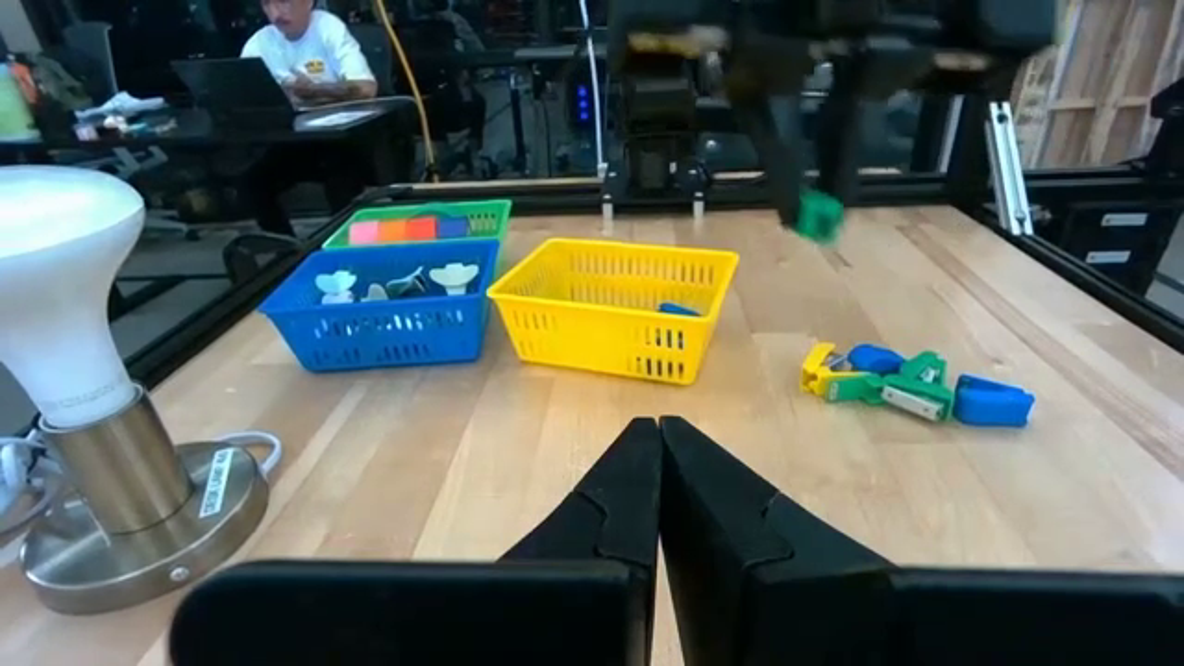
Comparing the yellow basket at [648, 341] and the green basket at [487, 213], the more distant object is the green basket.
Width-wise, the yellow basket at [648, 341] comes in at 14.8 cm.
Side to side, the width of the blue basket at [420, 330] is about 14.5 cm.
